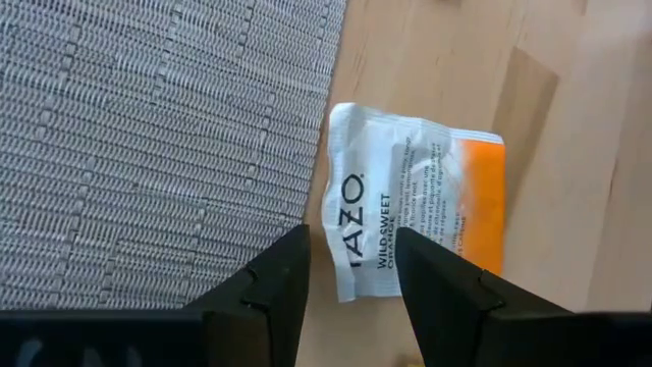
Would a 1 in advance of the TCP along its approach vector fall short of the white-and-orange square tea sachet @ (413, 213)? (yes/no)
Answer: no
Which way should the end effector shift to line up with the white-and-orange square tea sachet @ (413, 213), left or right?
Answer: right
